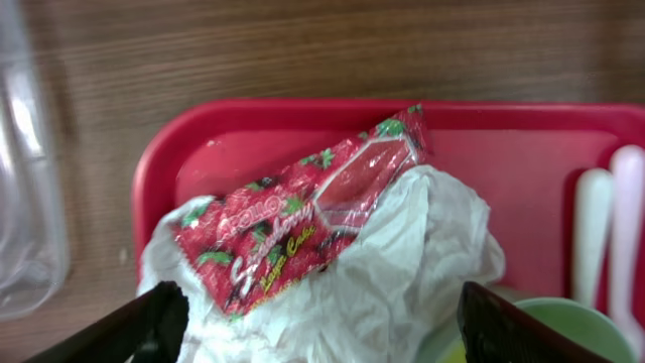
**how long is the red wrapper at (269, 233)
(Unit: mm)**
132 millimetres

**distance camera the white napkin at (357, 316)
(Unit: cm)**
15.5 centimetres

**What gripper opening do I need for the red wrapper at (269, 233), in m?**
0.049 metres

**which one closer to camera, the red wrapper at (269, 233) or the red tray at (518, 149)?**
The red wrapper

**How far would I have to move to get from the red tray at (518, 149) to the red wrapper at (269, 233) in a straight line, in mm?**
149 millimetres

